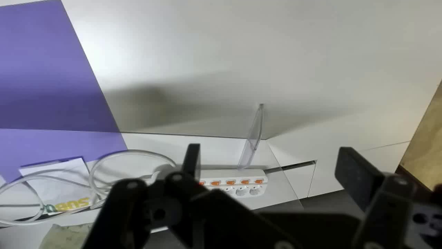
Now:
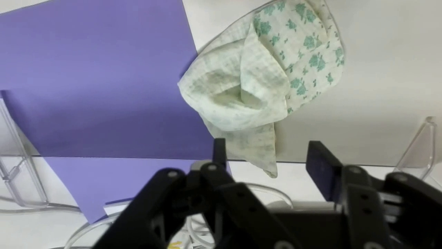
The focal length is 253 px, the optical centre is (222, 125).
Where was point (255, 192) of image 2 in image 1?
[145, 157]
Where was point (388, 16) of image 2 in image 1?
[217, 37]
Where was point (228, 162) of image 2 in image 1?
[121, 134]
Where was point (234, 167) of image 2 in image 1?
[126, 137]
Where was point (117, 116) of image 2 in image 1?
[26, 96]
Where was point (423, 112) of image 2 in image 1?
[256, 100]
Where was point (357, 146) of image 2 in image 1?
[216, 123]
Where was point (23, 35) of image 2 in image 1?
out of view
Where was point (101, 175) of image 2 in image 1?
[15, 143]
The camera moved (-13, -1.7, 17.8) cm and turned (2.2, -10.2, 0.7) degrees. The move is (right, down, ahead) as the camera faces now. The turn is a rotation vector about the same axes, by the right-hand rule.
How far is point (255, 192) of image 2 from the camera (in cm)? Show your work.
Same point in image 1: (145, 157)
Lens distortion: small
With the camera's turn undone = (145, 157) rotated by (-2.2, 10.2, -0.7) degrees = (192, 166)
Parallax in x = 192 - 255 = -63 px
Pixels from centre = 192 - 222 = -30 px
Depth = (focal length * move right - pixels from centre * move ahead) / parallax = (253 * (-13) - (-30) * 17.8) / (-63) = (-3289 - (-534)) / (-63) = -2755 / (-63) = 43.7 cm
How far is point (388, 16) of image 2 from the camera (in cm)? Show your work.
Same point in image 1: (217, 37)
Lens distortion: small
With the camera's turn undone = (217, 37) rotated by (-2.2, 10.2, -0.7) degrees = (261, 47)
Parallax in x = 261 - 388 = -127 px
Pixels from centre = 261 - 222 = 39 px
Depth = (focal length * move right - pixels from centre * move ahead) / parallax = (253 * (-13) - 39 * 17.8) / (-127) = (-3289 - 694.2) / (-127) = -3983.2 / (-127) = 31.4 cm
